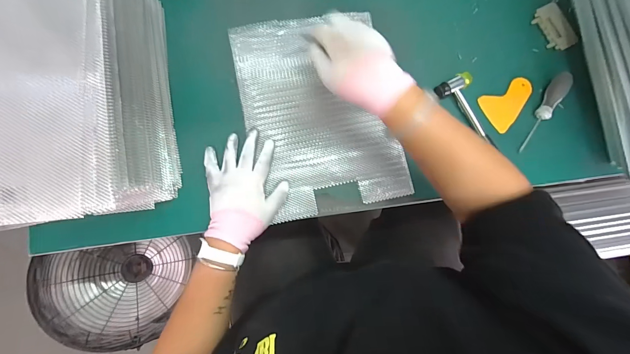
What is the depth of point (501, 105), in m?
0.512
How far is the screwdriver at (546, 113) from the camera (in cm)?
50.6
